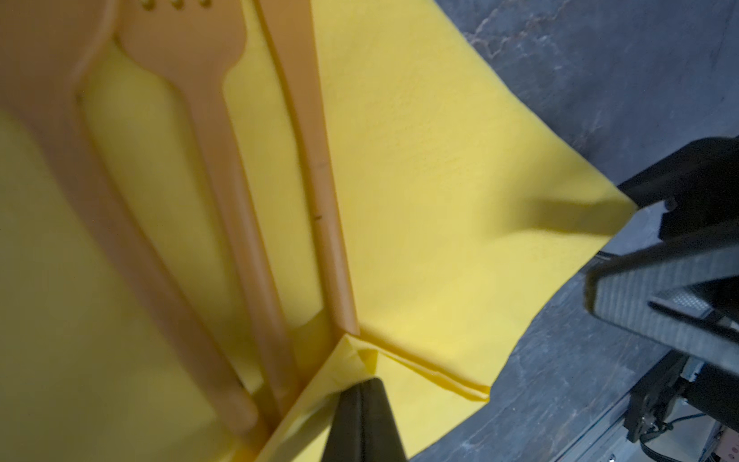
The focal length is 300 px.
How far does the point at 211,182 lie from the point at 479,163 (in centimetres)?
8.2

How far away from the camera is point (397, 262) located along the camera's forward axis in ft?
0.326

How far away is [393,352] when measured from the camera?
0.110m

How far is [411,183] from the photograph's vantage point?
9.3 cm

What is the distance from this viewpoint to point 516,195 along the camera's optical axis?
0.114 meters

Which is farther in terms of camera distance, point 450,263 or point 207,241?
point 450,263

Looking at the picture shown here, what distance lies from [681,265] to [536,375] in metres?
0.114

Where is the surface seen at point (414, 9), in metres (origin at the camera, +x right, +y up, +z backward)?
(0.011, 0.053, -0.078)

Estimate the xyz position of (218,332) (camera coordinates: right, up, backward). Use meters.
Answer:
(-0.040, -0.025, -0.078)

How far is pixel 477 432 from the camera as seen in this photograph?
0.542ft

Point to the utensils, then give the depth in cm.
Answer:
(199, 100), 6.0 cm

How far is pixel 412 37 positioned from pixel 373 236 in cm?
5.2

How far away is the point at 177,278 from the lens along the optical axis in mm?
70

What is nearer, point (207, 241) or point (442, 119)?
point (207, 241)

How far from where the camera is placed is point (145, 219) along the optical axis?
6.3cm

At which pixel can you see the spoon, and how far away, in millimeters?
(13, 45), 46 millimeters

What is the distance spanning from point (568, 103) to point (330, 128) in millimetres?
102

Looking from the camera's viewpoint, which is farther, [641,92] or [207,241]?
[641,92]

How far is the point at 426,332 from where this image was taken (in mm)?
115
